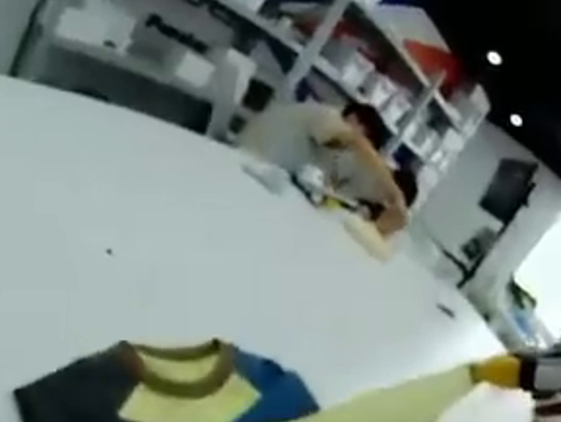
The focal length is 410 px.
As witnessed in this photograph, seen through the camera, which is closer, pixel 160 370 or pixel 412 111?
pixel 160 370

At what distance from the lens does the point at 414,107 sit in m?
3.664

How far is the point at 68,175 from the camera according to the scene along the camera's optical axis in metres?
0.548

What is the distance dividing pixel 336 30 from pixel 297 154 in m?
2.294

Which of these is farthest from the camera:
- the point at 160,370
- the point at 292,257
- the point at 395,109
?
the point at 395,109

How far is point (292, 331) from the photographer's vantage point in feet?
1.895

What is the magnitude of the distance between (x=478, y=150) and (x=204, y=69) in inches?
176.23

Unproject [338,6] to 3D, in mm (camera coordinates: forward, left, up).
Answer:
(2455, -457, 1315)

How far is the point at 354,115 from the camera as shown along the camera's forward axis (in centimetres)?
176.3

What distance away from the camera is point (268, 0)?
9.310 ft

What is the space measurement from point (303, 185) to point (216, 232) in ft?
2.170

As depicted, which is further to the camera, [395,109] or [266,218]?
[395,109]

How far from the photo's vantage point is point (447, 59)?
4559mm

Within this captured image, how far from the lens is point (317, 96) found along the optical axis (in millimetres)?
3587

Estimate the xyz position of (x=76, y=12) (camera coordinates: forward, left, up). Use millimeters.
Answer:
(1645, 881, 993)

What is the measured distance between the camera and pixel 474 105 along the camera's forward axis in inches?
194.44

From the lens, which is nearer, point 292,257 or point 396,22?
point 292,257

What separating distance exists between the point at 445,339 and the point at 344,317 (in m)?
0.545

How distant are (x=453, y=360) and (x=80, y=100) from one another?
1.145m

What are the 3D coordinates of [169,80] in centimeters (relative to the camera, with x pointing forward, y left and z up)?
(211.6, 55.9, 71.9)

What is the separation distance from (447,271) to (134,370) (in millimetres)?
2084

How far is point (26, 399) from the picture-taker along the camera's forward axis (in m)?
0.231

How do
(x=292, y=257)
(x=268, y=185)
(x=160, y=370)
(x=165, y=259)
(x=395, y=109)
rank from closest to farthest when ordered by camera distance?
(x=160, y=370) → (x=165, y=259) → (x=292, y=257) → (x=268, y=185) → (x=395, y=109)
